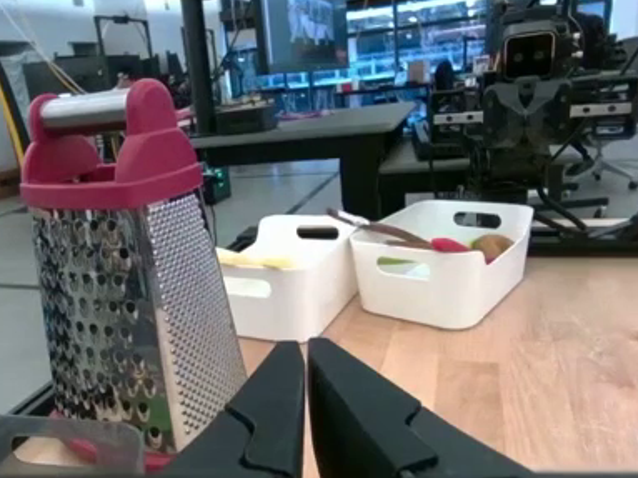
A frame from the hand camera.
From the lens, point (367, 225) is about 600 mm away.
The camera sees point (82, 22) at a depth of 4951 mm.
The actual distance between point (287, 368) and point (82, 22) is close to 5747 mm.
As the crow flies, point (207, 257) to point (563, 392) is 284 mm.
